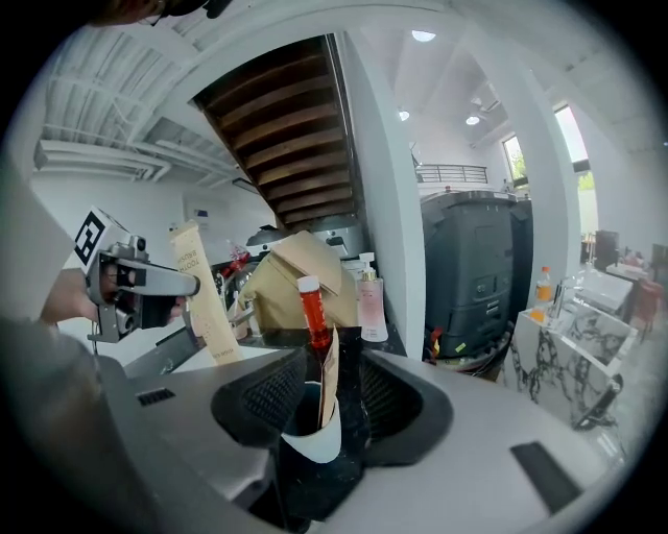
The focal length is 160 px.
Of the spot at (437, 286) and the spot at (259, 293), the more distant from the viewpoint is the spot at (437, 286).
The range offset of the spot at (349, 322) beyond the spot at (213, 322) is 41.3 centimetres.
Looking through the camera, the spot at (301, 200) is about 213.7 centimetres away.
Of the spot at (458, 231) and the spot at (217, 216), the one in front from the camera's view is the spot at (458, 231).
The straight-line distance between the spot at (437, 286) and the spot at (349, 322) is 57.4 centimetres.
